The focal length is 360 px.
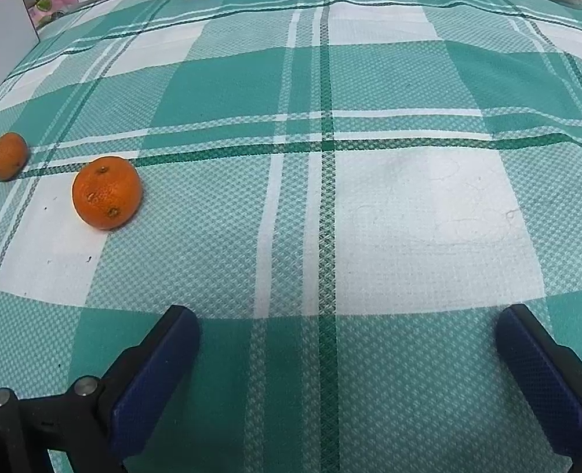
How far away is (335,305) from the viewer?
0.116m

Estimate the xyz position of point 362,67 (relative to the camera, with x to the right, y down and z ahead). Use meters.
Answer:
(0.040, -0.098, 0.188)

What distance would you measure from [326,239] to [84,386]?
0.309 feet

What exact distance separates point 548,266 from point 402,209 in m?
0.062

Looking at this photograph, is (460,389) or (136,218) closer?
(460,389)

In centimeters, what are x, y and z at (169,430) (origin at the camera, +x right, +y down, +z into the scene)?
(-4.2, 6.3, 10.0)

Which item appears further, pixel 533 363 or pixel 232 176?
pixel 232 176

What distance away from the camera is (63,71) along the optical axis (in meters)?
0.263

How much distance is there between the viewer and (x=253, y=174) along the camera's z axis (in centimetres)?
15.3

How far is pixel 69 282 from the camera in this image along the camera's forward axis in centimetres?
13.7

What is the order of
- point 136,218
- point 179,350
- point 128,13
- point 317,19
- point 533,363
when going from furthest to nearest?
point 128,13 → point 317,19 → point 136,218 → point 179,350 → point 533,363

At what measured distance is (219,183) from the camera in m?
0.153

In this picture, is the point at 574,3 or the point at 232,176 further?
the point at 574,3

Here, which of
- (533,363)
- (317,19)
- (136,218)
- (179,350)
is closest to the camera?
(533,363)

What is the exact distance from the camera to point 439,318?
0.108 metres

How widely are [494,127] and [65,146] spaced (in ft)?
0.823

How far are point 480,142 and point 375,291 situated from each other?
0.091m

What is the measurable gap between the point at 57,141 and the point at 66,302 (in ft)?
0.415

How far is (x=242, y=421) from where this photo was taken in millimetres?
100

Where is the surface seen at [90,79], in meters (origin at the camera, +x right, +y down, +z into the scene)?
(-0.168, -0.121, 0.237)

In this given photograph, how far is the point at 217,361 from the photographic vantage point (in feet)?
0.365

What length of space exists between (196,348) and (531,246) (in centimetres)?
12.7

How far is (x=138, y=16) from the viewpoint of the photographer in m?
0.302
